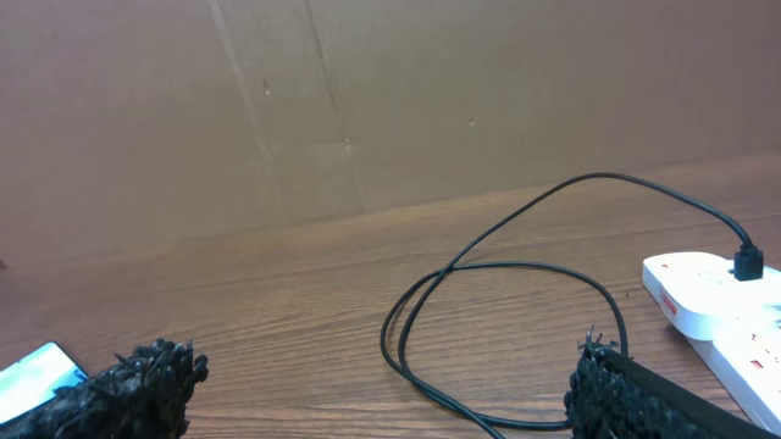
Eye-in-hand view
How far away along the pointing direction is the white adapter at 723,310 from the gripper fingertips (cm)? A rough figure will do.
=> 14 centimetres
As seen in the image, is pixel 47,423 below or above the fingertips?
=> below
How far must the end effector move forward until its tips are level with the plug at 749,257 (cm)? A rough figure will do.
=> 15 centimetres
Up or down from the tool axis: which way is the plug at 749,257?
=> down
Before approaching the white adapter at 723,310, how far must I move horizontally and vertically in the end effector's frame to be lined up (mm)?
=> 217 millimetres right, 89 millimetres down
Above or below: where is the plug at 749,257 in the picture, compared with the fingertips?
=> above
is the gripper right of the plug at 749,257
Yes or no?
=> no
